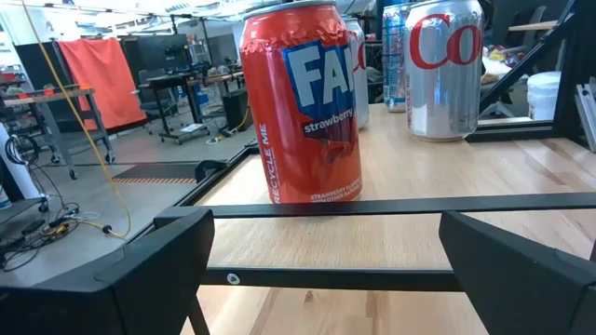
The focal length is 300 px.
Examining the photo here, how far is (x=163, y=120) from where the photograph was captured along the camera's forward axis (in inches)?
194.71

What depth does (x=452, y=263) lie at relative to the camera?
0.10 metres

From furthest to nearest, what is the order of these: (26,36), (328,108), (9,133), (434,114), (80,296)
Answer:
(26,36) → (9,133) → (434,114) → (328,108) → (80,296)

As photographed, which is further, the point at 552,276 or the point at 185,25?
the point at 185,25

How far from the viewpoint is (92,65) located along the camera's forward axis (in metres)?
4.86

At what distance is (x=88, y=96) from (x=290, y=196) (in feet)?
17.22

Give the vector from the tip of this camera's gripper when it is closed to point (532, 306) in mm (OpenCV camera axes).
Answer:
(45, 13, -39)

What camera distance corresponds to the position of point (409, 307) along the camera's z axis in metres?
0.29

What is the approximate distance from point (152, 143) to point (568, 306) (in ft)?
17.54

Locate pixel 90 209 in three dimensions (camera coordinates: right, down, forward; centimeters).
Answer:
(-203.2, 38.4, 289.4)

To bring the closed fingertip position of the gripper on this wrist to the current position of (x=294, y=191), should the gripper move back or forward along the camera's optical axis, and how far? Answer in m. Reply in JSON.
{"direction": "forward", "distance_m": 0.087}

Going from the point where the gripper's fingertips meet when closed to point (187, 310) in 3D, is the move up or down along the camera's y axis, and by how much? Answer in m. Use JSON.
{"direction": "down", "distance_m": 0.022}

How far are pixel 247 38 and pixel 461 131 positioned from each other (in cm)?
21.8

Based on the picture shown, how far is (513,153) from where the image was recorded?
0.62 metres

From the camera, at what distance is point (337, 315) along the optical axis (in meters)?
0.29

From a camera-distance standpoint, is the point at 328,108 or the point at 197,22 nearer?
the point at 328,108

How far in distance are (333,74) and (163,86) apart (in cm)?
490.2

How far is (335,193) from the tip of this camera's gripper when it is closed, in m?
0.09

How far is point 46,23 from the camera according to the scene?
4589mm

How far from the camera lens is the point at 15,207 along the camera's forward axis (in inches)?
111.66

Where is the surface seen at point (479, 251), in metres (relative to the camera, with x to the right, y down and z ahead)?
(0.052, 0.024, 0.087)

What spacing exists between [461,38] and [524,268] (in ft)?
0.78

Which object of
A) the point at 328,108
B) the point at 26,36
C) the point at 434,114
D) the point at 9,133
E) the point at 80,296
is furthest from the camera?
the point at 26,36

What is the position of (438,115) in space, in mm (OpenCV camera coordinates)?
(129, -51, 281)

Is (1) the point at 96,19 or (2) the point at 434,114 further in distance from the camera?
(1) the point at 96,19

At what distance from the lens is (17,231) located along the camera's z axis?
2732mm

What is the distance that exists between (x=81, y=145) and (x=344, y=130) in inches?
218.02
